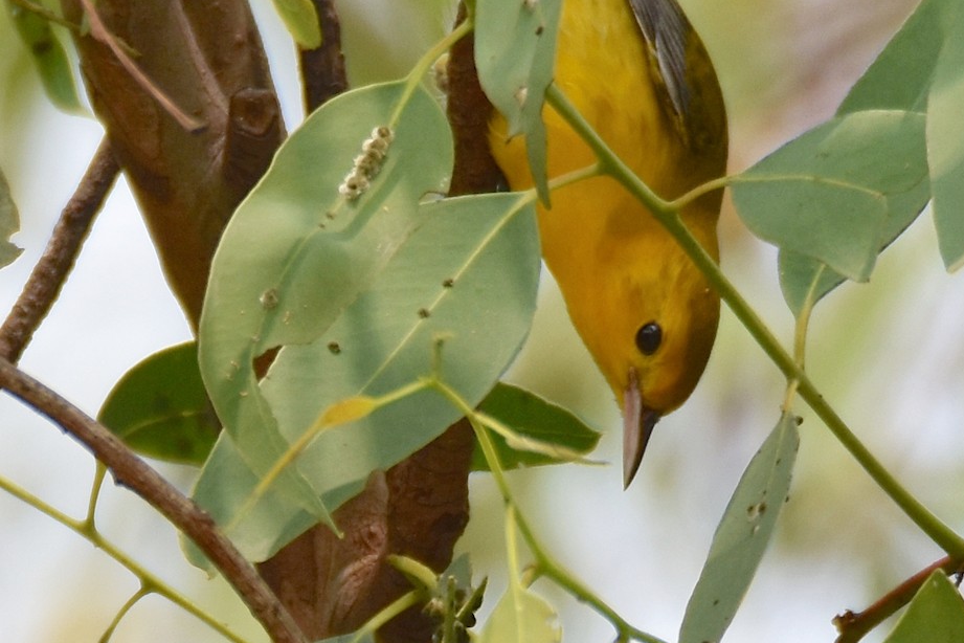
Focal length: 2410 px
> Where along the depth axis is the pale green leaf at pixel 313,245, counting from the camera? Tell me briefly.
The pale green leaf at pixel 313,245 sits about 15.2 inches away.
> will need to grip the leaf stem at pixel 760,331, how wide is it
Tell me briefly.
0.1 inches or so.
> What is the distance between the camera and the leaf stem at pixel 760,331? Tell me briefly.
Looks like 16.0 inches.
